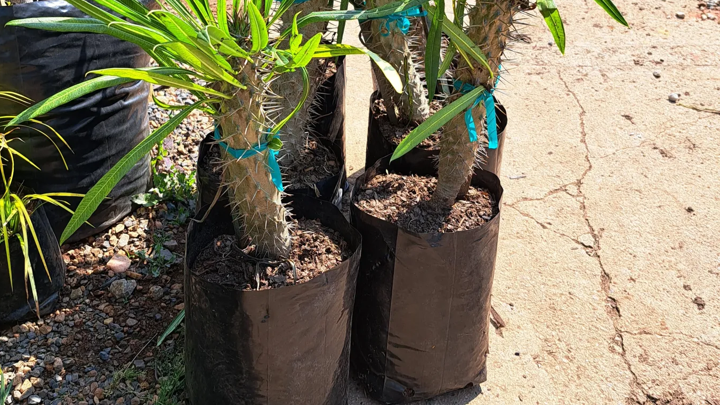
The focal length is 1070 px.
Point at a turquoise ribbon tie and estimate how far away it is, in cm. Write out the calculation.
Pixel: (256, 152)
Edge pixels: (215, 132), (280, 168)
Size in the image = √((280 - 215)² + (168 - 132)²) = 74 px
Physical size ≈ 8.6 cm
Distance = focal length · physical size / size in the image = 1070 · 8.6 / 74 = 124.4 cm
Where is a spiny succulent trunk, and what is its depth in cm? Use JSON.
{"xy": [323, 1], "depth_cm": 146.0}
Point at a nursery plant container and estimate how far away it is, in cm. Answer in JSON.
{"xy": [268, 350], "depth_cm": 125.9}
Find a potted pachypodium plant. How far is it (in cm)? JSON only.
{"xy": [240, 104], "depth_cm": 118.2}
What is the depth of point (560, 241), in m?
1.733
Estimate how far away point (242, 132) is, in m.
1.198
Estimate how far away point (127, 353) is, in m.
1.474
